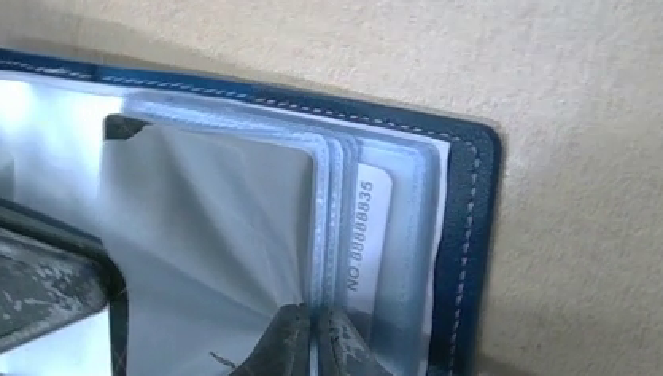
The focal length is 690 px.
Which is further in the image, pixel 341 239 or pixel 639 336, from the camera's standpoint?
pixel 341 239

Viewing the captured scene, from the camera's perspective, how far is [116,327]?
0.179 m

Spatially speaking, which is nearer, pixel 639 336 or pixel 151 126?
pixel 639 336

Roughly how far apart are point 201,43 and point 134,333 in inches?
2.97

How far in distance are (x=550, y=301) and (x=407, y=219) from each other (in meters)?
0.032

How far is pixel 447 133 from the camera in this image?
135 millimetres

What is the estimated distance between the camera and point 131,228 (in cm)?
17.0

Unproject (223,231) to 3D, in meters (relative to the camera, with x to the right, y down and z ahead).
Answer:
(-0.025, 0.010, 0.158)

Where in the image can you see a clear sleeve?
[221, 222]

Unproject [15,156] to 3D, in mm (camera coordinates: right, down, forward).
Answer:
(-85, -8, 185)

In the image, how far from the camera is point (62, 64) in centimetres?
20.2

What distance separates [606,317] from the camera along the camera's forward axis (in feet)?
0.418

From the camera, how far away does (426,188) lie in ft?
0.451

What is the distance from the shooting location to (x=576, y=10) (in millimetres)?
117

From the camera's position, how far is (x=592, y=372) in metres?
0.131

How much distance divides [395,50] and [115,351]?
108 mm

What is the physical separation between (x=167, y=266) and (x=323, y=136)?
0.178 ft

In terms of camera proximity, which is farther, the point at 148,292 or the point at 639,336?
the point at 148,292
